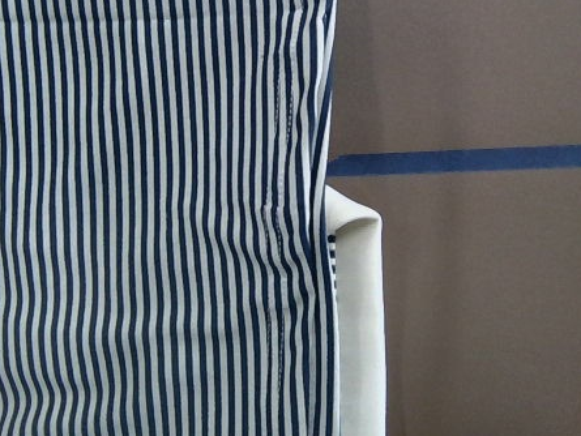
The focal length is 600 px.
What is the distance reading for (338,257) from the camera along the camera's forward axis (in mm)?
262

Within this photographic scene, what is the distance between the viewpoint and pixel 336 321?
261mm

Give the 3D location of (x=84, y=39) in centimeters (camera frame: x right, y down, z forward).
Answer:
(-9.5, -8.2, 27.0)

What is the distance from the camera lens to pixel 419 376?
0.902 ft

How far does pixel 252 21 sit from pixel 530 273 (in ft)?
0.54

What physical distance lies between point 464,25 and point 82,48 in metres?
0.17

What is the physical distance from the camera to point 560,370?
0.27 meters

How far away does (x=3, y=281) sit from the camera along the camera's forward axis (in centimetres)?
27.8

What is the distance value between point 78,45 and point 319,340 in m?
0.17

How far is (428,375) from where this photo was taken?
0.27 meters

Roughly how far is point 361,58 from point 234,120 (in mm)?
63

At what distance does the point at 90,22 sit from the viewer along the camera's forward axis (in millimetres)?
269

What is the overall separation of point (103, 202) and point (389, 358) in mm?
147

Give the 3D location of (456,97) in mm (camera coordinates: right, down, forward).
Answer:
(73, -53, 266)

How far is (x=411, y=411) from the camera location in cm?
27.6

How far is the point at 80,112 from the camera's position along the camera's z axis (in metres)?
0.27

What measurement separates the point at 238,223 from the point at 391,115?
0.08 m

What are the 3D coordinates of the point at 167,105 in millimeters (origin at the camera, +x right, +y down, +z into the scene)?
(-55, -51, 268)
